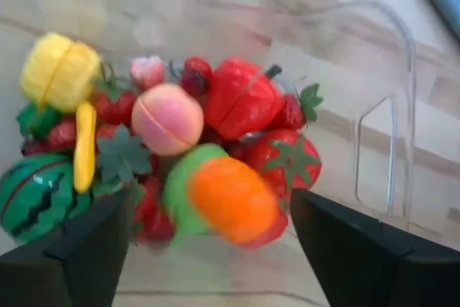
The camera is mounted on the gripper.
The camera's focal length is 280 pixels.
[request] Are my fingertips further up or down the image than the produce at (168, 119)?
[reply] down
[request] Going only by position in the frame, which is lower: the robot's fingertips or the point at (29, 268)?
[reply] the point at (29, 268)
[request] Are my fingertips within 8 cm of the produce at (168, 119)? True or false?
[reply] false
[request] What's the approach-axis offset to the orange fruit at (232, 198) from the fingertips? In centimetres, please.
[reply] ~6 cm
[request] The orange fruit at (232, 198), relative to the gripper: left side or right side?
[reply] right
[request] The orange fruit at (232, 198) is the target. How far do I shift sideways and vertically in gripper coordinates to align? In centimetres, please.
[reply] 1 cm right; 3 cm down
